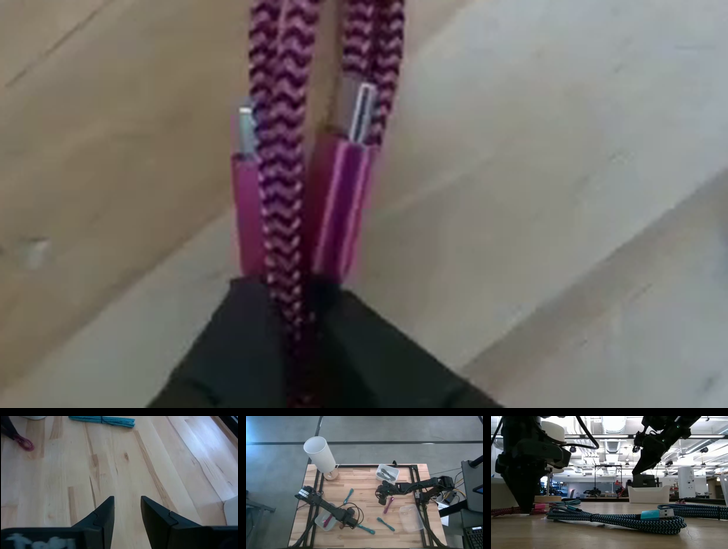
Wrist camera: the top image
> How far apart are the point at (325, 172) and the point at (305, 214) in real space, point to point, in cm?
0.6 cm
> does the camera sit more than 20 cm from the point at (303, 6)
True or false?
False
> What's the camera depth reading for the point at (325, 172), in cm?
10.6 cm
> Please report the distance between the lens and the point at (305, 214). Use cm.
10.7 cm
